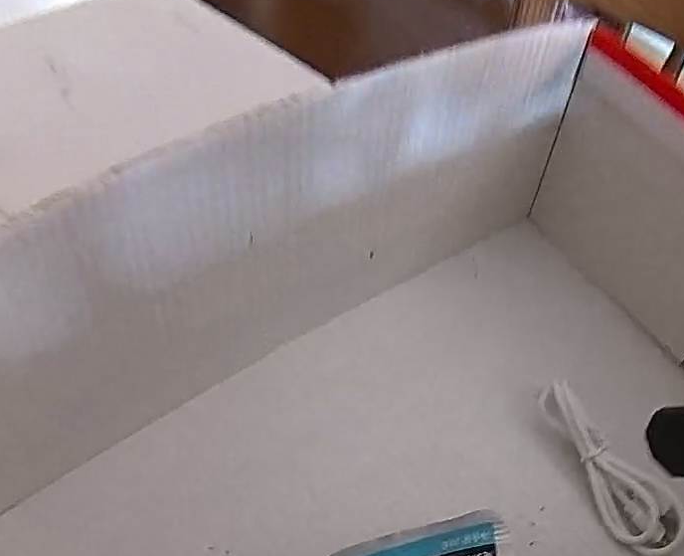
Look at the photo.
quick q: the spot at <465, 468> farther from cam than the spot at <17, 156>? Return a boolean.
False

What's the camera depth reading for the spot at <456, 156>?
28.1 cm

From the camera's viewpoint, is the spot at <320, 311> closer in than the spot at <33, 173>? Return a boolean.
True

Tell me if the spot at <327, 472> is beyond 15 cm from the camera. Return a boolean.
True

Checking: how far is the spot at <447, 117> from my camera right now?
26.2 cm

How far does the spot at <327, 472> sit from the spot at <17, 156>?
23.9 cm

